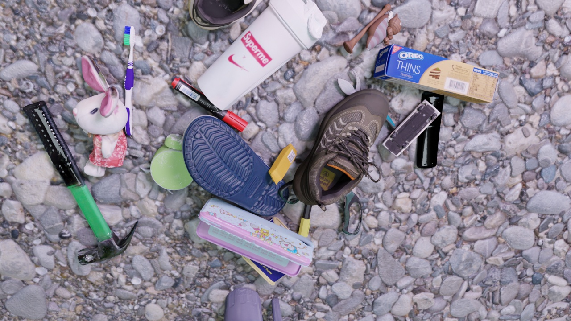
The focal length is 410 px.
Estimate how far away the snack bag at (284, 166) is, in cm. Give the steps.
Edges: (293, 146), (272, 180)
Real span across the line of sight ≈ 7.3 cm
Apparent span = √((293 - 272)² + (180 - 146)²) = 40 px
Distance = focal length · real span / apparent span = 410 · 7.3 / 40 = 74.8 cm
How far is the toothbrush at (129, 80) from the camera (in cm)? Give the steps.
Edges: (129, 26), (129, 135)
Real span across the line of sight ≈ 18.4 cm
Apparent span = 135 - 26 = 109 px
Distance = focal length · real span / apparent span = 410 · 18.4 / 109 = 69.2 cm
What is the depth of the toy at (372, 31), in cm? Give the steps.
Edges: (351, 53), (395, 13)
Real span across the line of sight ≈ 10.0 cm
Apparent span = √((395 - 351)² + (53 - 13)²) = 59 px
Distance = focal length · real span / apparent span = 410 · 10.0 / 59 = 69.5 cm
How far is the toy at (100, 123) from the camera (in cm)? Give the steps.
Edges: (82, 56), (104, 174)
Real span across the line of sight ≈ 19.6 cm
Apparent span = √((104 - 82)² + (174 - 56)²) = 120 px
Distance = focal length · real span / apparent span = 410 · 19.6 / 120 = 67.0 cm
